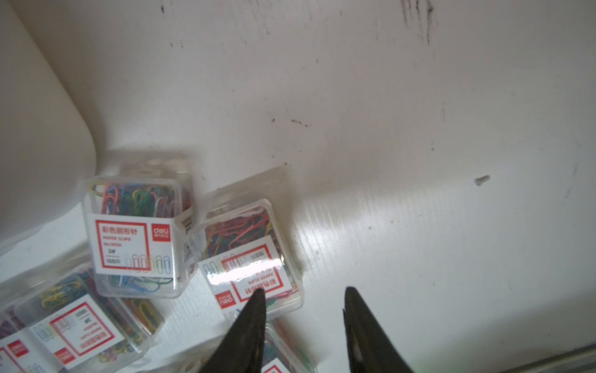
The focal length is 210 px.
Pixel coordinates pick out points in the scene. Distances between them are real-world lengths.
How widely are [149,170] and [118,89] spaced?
0.150ft

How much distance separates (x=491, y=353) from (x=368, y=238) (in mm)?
139

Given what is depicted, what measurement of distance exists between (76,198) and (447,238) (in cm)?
23.4

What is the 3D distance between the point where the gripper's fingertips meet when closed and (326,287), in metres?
0.06

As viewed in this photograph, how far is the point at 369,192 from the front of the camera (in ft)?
0.46

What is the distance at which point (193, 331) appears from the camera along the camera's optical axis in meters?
0.16

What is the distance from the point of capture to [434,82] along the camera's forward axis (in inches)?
5.05

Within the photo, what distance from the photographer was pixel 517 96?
13.1 cm

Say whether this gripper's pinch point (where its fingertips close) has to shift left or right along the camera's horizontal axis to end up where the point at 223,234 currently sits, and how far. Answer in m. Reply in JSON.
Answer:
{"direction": "left", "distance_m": 0.047}

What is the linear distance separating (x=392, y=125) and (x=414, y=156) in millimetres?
24

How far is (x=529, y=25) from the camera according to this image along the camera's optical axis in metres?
0.12

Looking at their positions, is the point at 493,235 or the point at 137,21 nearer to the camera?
the point at 137,21

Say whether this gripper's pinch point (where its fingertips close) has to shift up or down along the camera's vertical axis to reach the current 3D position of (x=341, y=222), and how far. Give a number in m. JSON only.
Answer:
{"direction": "up", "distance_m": 0.026}

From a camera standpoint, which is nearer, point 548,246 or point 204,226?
point 204,226

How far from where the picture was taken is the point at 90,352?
0.14m

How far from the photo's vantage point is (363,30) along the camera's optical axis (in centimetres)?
12.2

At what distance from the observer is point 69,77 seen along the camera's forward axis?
0.395 feet

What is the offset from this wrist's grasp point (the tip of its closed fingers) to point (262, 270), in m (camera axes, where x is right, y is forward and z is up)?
(-0.024, 0.028, 0.003)

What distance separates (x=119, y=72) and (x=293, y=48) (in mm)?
103

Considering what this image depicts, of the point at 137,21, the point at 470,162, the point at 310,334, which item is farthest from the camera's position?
the point at 310,334

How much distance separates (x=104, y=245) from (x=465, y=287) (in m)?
0.24

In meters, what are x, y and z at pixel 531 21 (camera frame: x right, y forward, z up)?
(0.137, 0.124, 0.090)

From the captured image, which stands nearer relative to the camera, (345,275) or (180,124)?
(180,124)

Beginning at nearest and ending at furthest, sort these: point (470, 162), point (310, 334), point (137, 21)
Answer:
point (137, 21), point (470, 162), point (310, 334)

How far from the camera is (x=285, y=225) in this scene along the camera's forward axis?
0.14 meters

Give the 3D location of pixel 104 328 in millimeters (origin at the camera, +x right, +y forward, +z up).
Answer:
(-124, 131, -85)

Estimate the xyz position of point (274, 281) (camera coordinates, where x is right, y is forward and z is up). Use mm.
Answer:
(-16, 125, -55)
